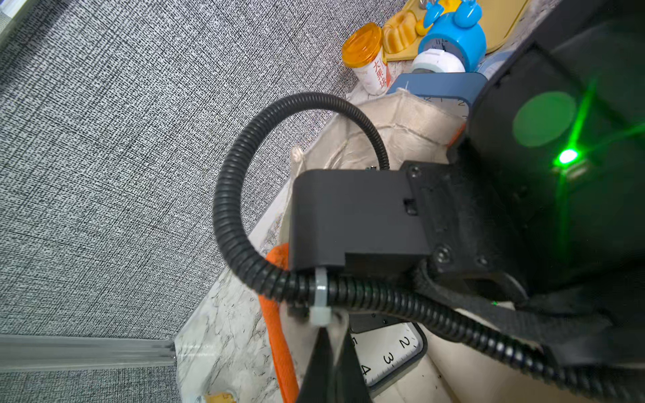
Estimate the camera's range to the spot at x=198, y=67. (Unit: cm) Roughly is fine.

43

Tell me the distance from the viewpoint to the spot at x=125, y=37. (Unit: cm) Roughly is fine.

36

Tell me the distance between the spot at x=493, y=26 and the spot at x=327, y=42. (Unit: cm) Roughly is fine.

35

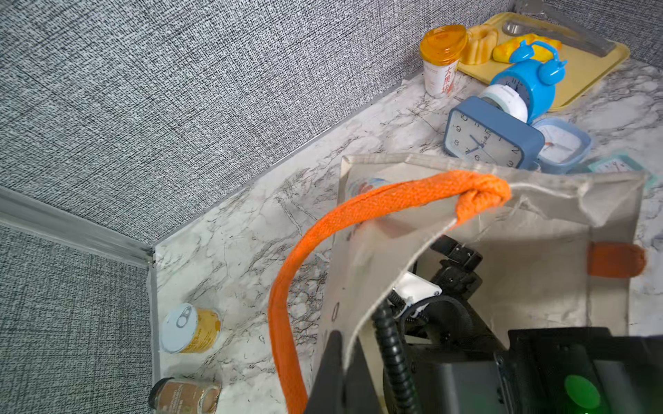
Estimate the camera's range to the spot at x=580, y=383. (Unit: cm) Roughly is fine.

13

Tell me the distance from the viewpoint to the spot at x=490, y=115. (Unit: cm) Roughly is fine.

37

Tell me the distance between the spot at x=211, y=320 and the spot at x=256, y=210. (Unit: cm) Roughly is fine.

23

